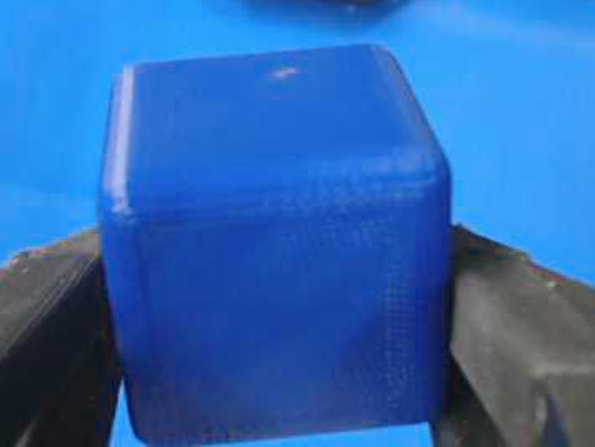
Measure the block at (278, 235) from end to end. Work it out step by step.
Physical size ≈ 4.8 cm
Endpoints: (261, 54), (297, 435)
Size in the image = √((297 − 261)² + (435 − 54)²) = 383 px
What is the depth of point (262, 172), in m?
0.112
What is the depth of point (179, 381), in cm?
12.2
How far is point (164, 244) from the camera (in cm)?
11.3
